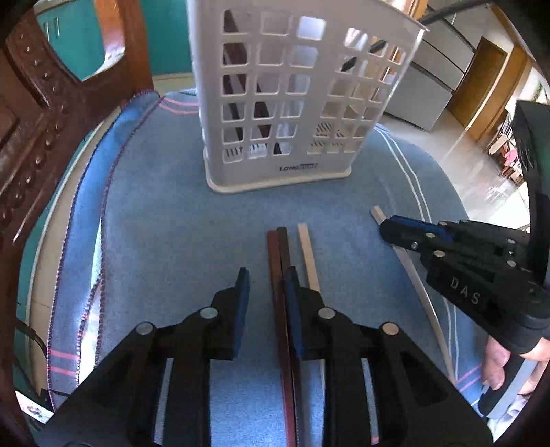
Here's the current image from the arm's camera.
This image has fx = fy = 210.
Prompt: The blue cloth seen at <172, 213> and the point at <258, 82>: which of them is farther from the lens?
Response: the blue cloth seen at <172, 213>

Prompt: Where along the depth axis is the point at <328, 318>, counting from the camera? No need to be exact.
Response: 73 millimetres

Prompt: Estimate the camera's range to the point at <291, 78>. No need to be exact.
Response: 93 millimetres

